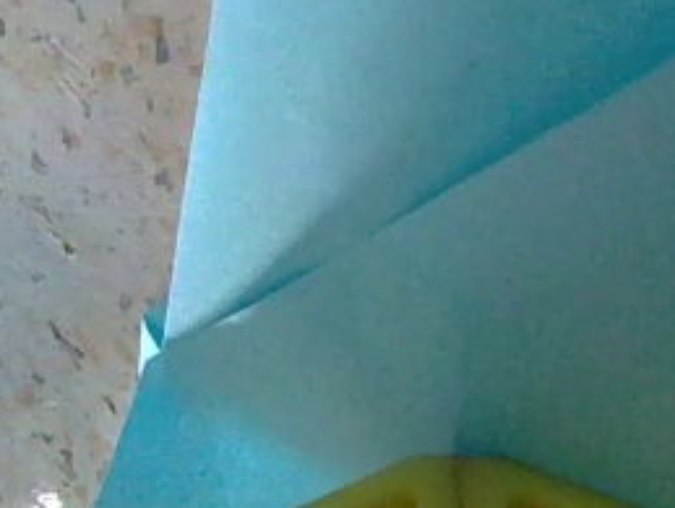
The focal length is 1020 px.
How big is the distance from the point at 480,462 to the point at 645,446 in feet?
0.050

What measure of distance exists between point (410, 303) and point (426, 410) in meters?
0.010

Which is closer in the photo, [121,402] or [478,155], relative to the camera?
[478,155]

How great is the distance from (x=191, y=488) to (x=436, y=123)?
56mm

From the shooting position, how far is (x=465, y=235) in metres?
0.085

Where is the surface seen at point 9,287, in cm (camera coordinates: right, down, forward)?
(-4.1, 0.4, 13.4)

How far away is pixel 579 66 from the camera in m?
0.074

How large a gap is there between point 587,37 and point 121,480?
7.9 centimetres

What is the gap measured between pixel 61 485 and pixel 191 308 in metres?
0.042

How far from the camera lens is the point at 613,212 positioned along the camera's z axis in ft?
0.249

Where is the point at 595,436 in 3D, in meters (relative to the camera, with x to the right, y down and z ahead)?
(0.021, 0.015, 0.083)

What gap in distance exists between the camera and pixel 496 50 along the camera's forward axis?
7.8 cm

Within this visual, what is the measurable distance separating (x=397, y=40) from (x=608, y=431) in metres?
0.036

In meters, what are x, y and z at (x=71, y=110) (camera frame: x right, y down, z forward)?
(-0.029, -0.016, 0.115)

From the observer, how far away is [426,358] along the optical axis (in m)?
0.092

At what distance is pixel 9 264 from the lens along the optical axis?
13.2cm

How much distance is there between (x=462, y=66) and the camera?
81 mm

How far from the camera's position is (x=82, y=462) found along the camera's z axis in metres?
0.135

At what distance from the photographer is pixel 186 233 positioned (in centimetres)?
10.9

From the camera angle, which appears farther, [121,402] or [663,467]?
[121,402]
